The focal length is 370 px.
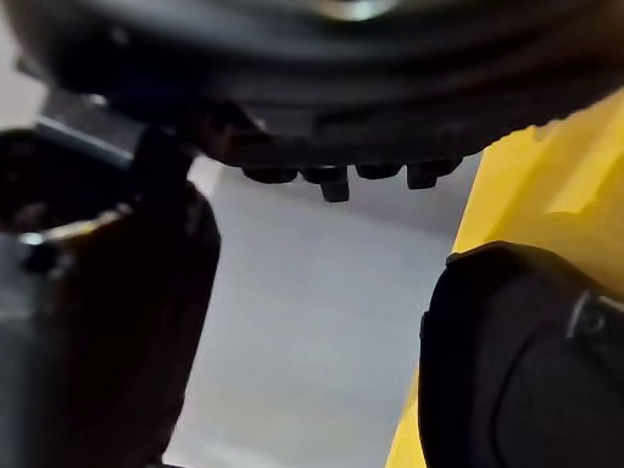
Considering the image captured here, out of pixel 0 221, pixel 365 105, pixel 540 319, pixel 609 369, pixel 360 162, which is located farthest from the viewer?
pixel 540 319

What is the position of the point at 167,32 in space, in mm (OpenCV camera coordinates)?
(-18, -25, 48)

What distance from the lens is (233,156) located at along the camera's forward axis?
7.6 centimetres

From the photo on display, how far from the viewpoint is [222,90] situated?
56 mm

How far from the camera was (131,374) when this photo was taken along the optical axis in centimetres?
4.9

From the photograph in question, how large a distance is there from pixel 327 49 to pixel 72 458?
0.202 feet

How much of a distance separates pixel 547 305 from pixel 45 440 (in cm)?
15.5

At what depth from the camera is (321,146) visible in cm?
7.4

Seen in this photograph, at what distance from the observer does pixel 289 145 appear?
0.073 meters

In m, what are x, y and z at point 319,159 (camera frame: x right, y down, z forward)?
(0.002, -0.016, 0.078)

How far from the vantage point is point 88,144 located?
4.6cm

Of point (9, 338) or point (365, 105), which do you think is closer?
point (9, 338)

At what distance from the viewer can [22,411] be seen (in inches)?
1.54

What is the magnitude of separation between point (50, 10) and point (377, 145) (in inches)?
2.10

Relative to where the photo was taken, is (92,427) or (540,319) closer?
(92,427)

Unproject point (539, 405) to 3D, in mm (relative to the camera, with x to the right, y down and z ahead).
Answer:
(92, 70, 146)

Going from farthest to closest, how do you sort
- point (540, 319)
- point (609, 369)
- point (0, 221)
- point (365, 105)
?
1. point (540, 319)
2. point (609, 369)
3. point (365, 105)
4. point (0, 221)

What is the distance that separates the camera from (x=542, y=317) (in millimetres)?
140

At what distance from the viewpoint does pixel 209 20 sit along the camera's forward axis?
5.1cm
